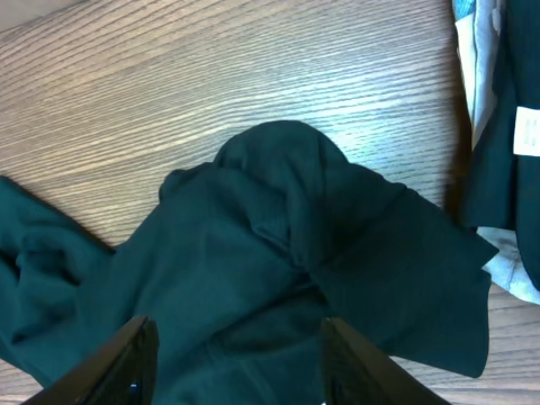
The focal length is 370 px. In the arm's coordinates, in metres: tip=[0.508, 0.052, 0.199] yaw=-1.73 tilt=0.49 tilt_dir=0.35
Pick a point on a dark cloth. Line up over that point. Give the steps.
Dark cloth: pixel (280, 242)
Where the gripper would land: (297, 248)
Offset right in the picture ≈ -0.014 m
Offset up in the picture ≈ 0.003 m
Picture right, in the arm's axes = (cos(yaw), sin(yaw)) = (cos(-1.73), sin(-1.73)) = (-0.159, -0.987)
Picture up, in the arm's axes = (-sin(yaw), cos(yaw)) = (0.987, -0.159)
Move = offset right × picture right + offset up × picture up = -0.014 × (-0.159, -0.987) + 0.003 × (0.987, -0.159) = (0.005, 0.013) m
Target = tip + move = (0.508, 0.052) + (0.005, 0.013) = (0.513, 0.065) m
Distance to move = √(0.005² + 0.013²) = 0.014 m
Lined up before the move (within 0.02 m)? 0.014 < 0.02, so yes
